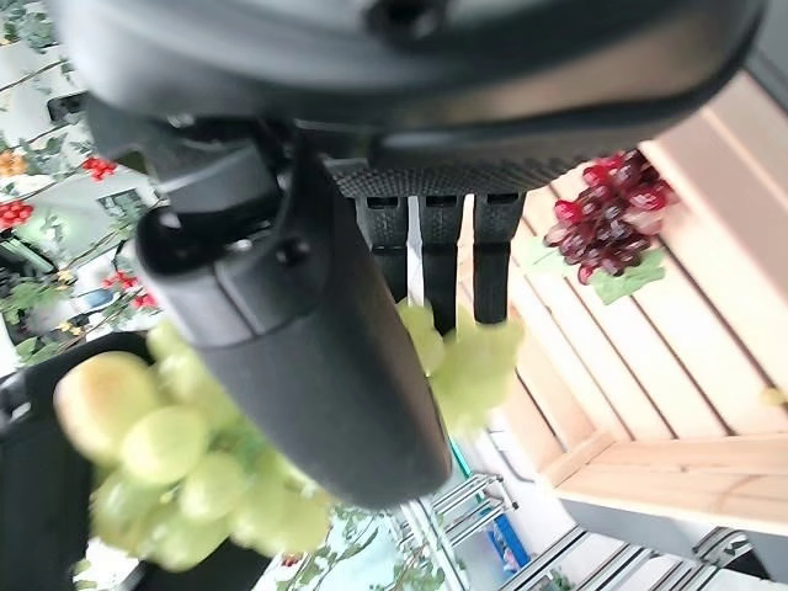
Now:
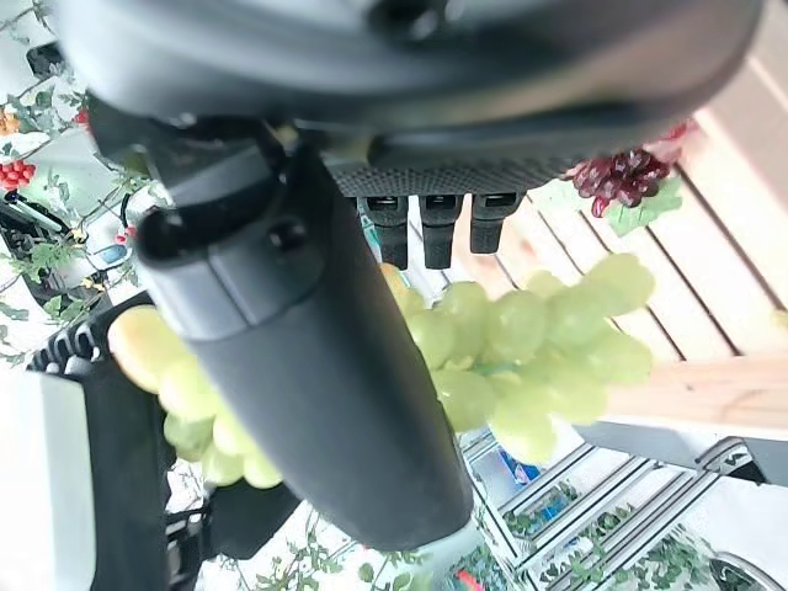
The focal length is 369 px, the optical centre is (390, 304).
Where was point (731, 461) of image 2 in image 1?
[731, 550]
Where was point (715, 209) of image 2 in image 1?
[699, 282]
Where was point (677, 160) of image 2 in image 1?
[659, 232]
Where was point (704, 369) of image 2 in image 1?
[698, 449]
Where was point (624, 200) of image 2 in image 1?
[609, 268]
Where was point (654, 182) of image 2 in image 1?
[637, 253]
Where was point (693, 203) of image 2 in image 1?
[677, 275]
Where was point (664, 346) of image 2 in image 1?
[654, 422]
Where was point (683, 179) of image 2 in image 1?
[666, 251]
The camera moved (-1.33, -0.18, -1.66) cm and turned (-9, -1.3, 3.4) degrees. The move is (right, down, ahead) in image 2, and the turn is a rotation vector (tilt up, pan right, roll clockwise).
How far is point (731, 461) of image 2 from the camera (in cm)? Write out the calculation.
In image 1: (731, 550)
Lens distortion: too large to triangulate
Depth by eye ≈ 49.8 cm
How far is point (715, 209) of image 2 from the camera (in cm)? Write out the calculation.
In image 1: (699, 282)
Lens distortion: small
Without the rotation = (699, 282) rotated by (9, 1.3, -3.4) degrees = (718, 202)
Disparity in y = 202 - 209 = -7 px, too small to triangulate
Depth by eye ≈ 35.0 cm
